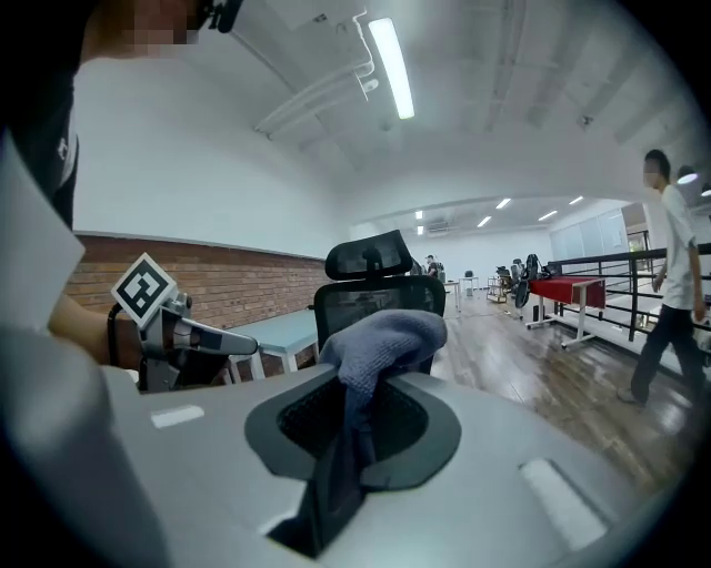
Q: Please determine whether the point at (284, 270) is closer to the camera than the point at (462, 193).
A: Yes
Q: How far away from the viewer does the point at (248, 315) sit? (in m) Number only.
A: 1.33
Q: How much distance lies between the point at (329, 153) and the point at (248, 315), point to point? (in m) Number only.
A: 2.50
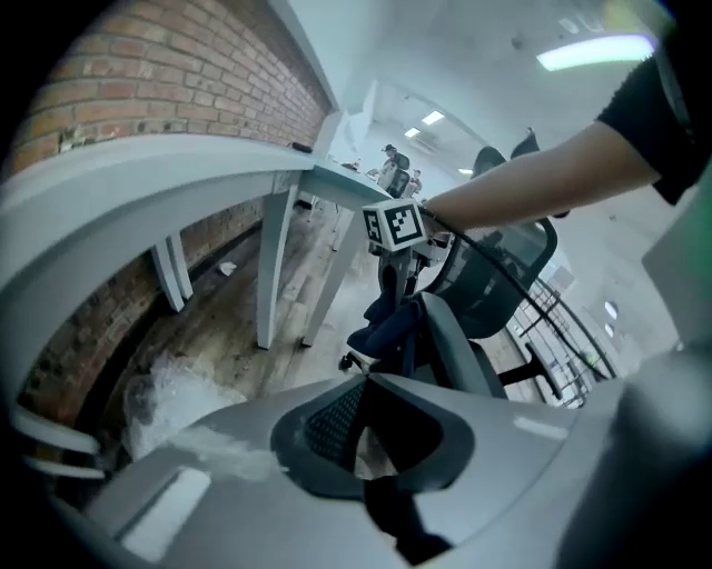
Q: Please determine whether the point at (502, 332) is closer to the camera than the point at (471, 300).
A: No
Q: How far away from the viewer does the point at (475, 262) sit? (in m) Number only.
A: 0.44
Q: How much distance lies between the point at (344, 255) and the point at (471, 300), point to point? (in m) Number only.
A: 0.44
